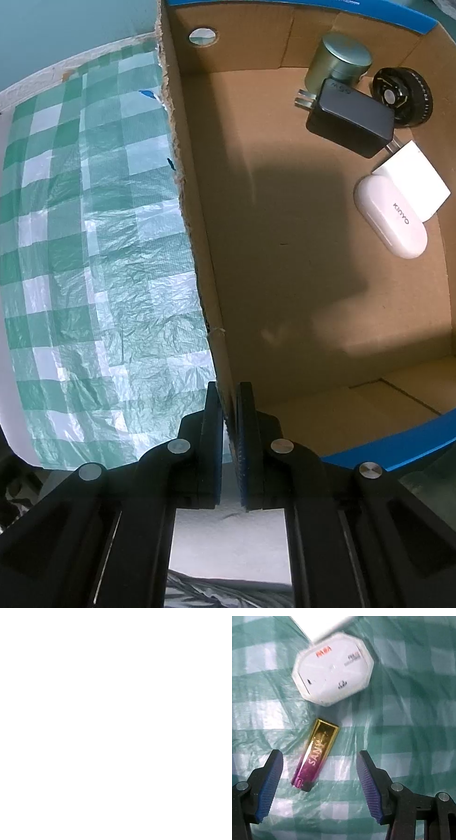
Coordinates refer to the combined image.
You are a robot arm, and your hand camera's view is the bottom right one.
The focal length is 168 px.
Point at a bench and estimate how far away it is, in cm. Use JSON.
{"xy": [435, 699], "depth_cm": 14.6}
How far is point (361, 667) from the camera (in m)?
0.132
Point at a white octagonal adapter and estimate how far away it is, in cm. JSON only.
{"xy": [333, 671], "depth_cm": 13.4}
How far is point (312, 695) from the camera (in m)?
0.139
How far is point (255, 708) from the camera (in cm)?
16.7
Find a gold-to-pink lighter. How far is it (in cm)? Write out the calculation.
Position in the image: (316, 755)
Edge pixels: (305, 752), (325, 760)
Size in the image = sqrt((325 - 305)^2 + (760 - 752)^2) = 22 px
Physical size: about 2.1 cm
Distance = focal length * physical size / size in the image = 168 * 2.1 / 22 = 16.0 cm
